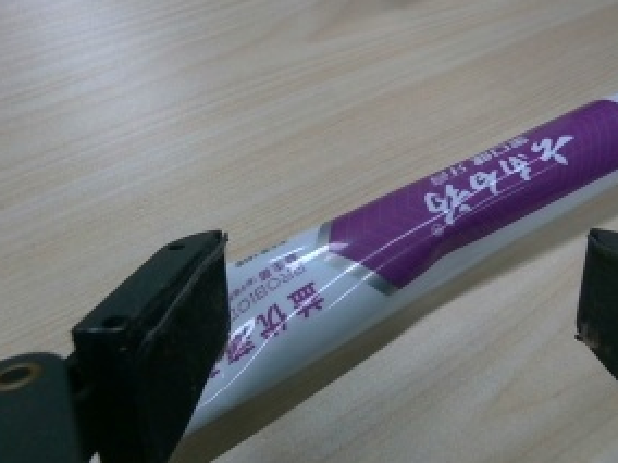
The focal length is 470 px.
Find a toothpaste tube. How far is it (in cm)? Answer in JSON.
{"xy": [325, 283], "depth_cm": 12.5}
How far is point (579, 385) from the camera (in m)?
0.131
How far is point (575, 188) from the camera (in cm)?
15.0
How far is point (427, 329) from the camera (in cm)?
13.9
